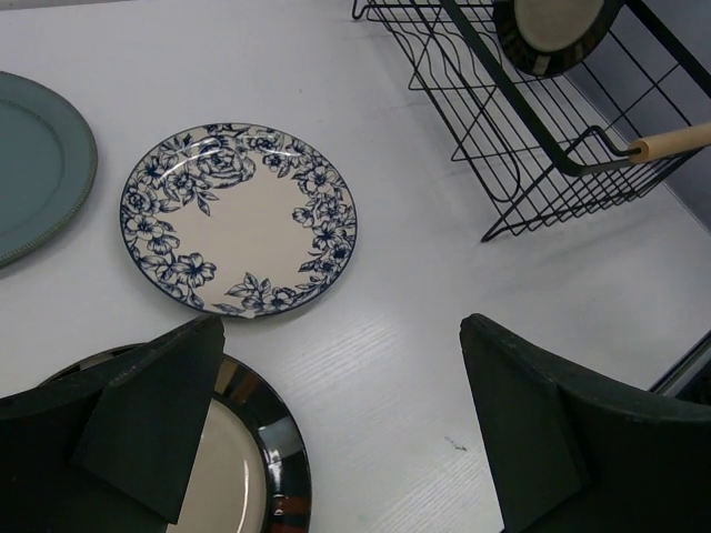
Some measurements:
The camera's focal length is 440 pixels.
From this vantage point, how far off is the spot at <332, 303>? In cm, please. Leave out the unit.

41.4

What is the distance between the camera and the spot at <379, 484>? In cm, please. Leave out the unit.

35.3

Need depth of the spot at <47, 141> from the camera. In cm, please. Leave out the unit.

39.8

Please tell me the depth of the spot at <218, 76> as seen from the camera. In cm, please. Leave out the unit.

50.3

